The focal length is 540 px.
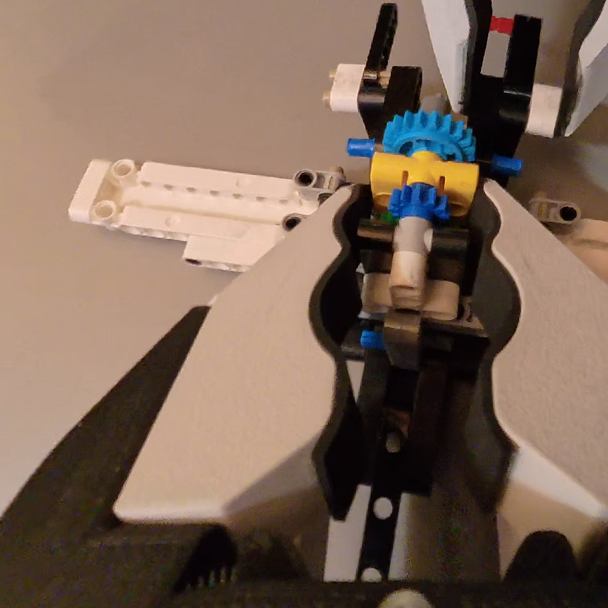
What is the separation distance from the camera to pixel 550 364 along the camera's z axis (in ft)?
0.259

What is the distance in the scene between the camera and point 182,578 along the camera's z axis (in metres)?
0.064

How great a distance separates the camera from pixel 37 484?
77 mm

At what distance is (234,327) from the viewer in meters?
0.096

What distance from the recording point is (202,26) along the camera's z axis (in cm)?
20.8

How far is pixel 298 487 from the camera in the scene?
0.235 ft

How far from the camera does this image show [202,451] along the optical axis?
0.252 feet

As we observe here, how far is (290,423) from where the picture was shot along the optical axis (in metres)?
0.078

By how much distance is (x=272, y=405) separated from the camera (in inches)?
3.18
